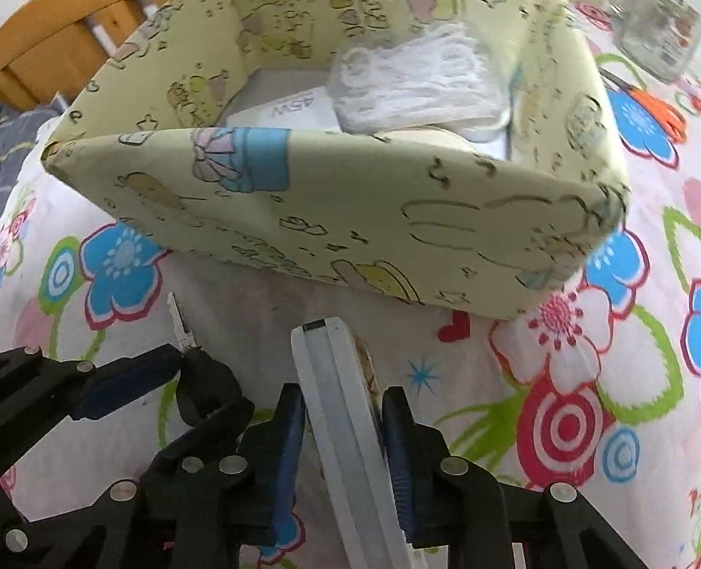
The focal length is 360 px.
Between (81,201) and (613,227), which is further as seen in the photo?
(81,201)

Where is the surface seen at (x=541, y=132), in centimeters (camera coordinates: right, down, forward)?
(7.4, -6.0, 11.9)

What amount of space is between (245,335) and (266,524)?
4.38 inches

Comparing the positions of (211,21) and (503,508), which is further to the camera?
(211,21)

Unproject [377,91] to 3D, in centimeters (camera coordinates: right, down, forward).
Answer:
(1.4, -9.4, 15.9)

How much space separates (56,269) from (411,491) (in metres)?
0.267

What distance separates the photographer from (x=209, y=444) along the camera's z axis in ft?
0.362

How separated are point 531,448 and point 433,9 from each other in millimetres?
221

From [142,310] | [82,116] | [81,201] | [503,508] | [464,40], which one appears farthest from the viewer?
[81,201]

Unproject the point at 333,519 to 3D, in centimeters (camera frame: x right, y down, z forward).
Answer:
(-0.7, 10.0, 13.1)

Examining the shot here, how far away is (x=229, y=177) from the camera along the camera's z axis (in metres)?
0.088

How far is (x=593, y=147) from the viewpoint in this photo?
76 millimetres

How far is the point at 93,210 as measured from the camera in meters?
0.212

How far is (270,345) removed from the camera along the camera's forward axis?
16.2 centimetres

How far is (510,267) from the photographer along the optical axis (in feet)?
0.332

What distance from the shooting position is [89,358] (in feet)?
0.561

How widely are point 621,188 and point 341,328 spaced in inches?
3.64

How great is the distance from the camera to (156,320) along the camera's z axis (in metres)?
0.174

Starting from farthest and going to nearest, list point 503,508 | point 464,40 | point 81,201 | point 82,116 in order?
point 81,201, point 464,40, point 82,116, point 503,508

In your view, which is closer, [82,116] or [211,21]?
[82,116]

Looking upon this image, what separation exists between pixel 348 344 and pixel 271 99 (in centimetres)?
17.4

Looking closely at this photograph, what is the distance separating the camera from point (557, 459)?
0.421 feet

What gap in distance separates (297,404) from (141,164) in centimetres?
8.6
